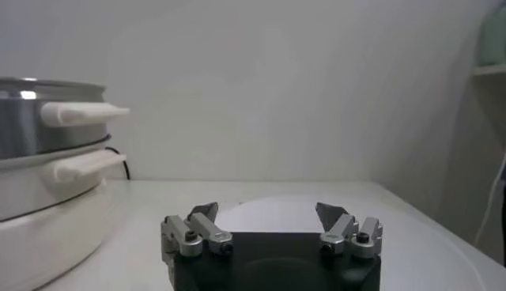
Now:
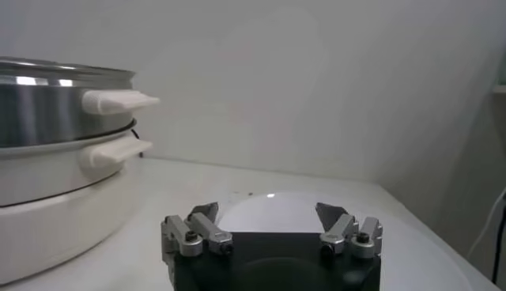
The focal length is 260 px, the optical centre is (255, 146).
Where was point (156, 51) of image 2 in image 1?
[133, 70]
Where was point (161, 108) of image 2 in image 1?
[144, 127]
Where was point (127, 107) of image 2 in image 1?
[90, 115]
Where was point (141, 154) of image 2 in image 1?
[127, 176]
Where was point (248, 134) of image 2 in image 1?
[235, 144]
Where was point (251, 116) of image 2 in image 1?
[236, 125]
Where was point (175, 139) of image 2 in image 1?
[161, 157]
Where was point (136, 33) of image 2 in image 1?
[112, 55]
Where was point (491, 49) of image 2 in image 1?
[463, 33]
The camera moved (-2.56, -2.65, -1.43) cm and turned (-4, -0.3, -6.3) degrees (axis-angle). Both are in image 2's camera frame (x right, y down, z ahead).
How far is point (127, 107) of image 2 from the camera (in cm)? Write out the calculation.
Same point in image 1: (90, 115)
Lens distortion: small
With the camera's turn undone = (90, 115) rotated by (4, 0.3, 6.3) degrees = (95, 78)
Disparity in x = 95 − 127 = -32 px
Pixels from centre = 95 − 255 = -160 px
Depth = (focal length × move right − pixels from centre × move ahead) / disparity = (260 × (-2.56) − (-160) × (-1.43)) / (-32) = (-665.6 − 228.8) / (-32) = -894.4 / (-32) = 27.9 cm
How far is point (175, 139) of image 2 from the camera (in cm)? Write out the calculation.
Same point in image 1: (161, 157)
Lens distortion: small
With the camera's turn undone = (161, 157) rotated by (4, 0.3, 6.3) degrees = (163, 129)
Disparity in x = 163 − 175 = -12 px
Pixels from centre = 163 − 255 = -92 px
Depth = (focal length × move right − pixels from centre × move ahead) / disparity = (260 × (-2.56) − (-92) × (-1.43)) / (-12) = (-665.6 − 131.56) / (-12) = -797.16 / (-12) = 66.4 cm
